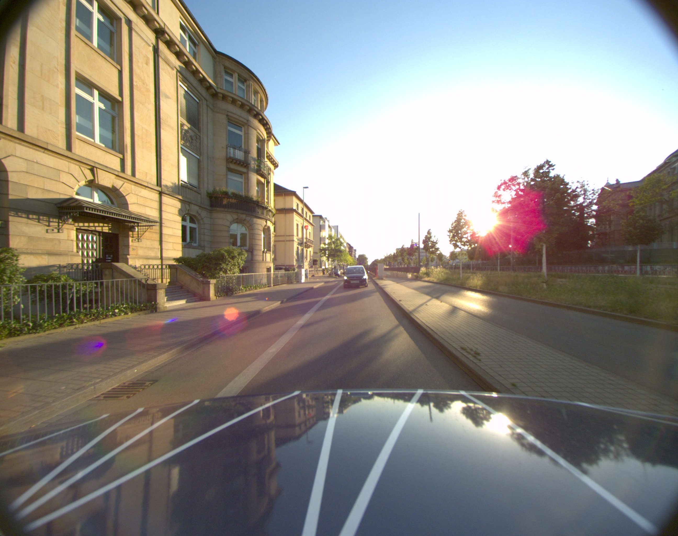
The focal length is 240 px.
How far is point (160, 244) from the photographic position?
12.3 meters

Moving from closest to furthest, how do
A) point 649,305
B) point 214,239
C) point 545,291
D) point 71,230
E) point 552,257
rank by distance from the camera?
point 649,305 < point 71,230 < point 545,291 < point 214,239 < point 552,257

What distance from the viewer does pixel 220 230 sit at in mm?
16232

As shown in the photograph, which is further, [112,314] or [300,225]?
[300,225]

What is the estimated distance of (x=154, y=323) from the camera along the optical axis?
6.92 metres

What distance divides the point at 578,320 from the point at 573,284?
7.77m

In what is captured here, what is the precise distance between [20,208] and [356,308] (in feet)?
36.7

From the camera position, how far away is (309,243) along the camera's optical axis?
132 ft

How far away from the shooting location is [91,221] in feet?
30.7

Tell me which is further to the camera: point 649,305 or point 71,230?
point 71,230

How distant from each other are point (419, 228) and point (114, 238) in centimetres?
3543

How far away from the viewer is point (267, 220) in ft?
62.8

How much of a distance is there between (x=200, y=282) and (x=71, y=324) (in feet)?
16.5

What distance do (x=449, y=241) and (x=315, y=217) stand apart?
38777mm

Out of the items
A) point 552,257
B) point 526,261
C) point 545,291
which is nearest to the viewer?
point 545,291

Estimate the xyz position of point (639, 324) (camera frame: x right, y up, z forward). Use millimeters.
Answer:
(6973, -1249, 5556)

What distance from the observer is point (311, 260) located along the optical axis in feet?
152

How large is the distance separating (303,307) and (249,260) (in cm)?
931

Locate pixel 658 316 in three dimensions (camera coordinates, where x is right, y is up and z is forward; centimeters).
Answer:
(802, -116, 601)

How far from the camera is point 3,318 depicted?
5.31 m

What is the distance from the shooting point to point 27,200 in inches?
292

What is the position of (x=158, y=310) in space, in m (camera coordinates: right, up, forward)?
(-5.99, -1.30, 7.86)

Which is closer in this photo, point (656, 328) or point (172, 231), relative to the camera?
point (656, 328)
